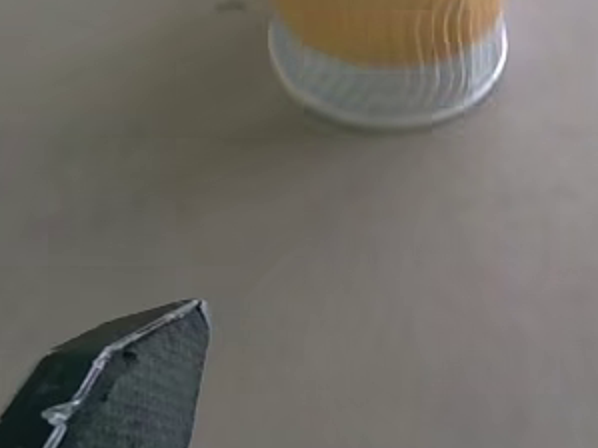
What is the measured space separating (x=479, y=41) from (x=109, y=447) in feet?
0.56

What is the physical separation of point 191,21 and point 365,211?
3.62 inches

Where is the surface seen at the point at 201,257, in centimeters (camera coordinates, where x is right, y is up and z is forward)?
(-2.2, -0.8, 19.0)

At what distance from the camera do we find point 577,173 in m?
0.19

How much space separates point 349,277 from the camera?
0.18 m

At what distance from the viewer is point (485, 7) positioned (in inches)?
8.31

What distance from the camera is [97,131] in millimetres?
221

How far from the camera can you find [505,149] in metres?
0.20

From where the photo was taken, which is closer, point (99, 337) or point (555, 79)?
point (99, 337)

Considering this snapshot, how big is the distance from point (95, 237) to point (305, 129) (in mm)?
59

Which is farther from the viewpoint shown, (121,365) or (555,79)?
(555,79)

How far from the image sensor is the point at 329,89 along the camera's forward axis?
0.708 feet

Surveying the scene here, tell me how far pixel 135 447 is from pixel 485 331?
0.338 ft

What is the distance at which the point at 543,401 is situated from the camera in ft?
0.51

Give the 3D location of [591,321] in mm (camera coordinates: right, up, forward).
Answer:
(63, -21, 165)

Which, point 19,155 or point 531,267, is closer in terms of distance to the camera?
point 531,267

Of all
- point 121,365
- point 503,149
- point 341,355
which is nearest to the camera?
point 121,365

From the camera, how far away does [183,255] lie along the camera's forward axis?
0.19 meters

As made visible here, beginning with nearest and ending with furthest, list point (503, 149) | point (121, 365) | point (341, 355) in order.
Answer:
point (121, 365)
point (341, 355)
point (503, 149)

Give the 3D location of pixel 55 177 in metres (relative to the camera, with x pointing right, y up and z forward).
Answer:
(-0.061, 0.012, 0.212)

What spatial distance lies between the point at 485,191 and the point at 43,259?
0.349ft

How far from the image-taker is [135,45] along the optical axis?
242 millimetres
